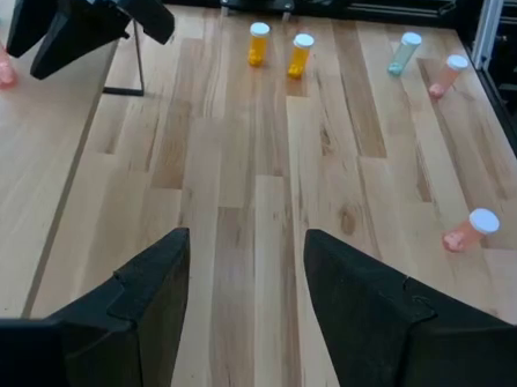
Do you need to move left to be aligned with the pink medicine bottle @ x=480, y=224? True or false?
false
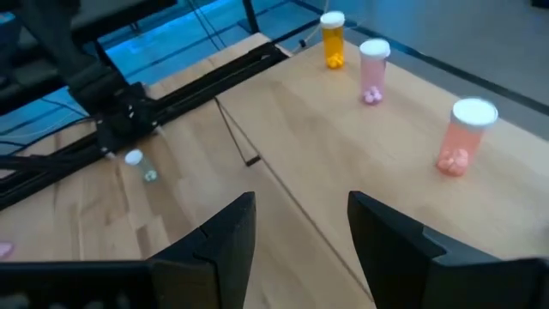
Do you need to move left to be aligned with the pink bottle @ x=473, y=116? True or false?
false
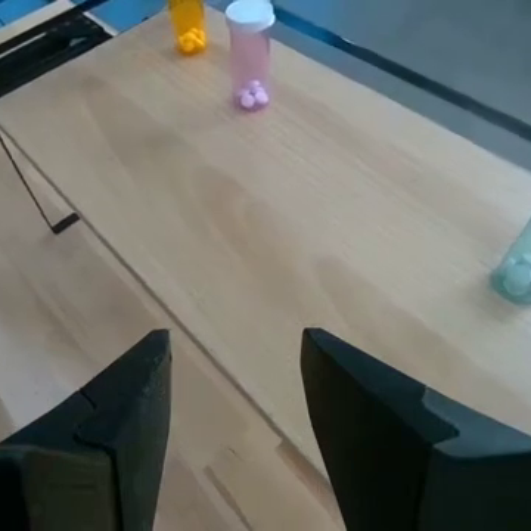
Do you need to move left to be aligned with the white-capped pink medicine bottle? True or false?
false
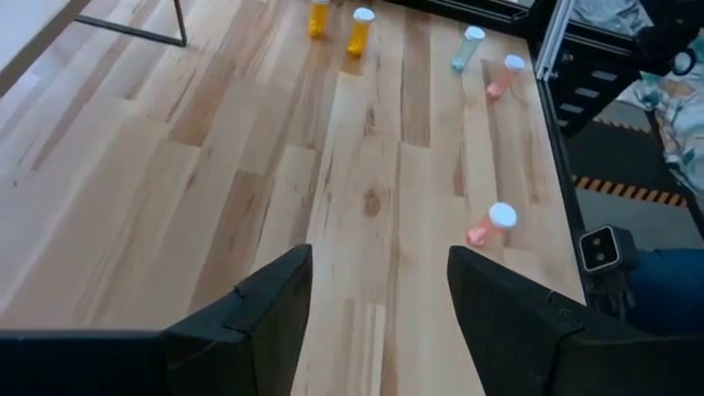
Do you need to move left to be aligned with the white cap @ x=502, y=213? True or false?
false
